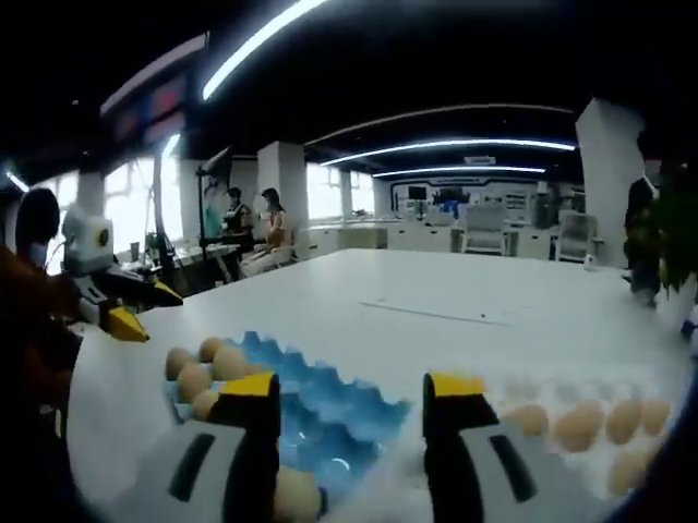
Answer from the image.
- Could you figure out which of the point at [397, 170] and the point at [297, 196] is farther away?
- the point at [397, 170]
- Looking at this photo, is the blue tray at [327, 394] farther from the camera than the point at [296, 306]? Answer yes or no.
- no
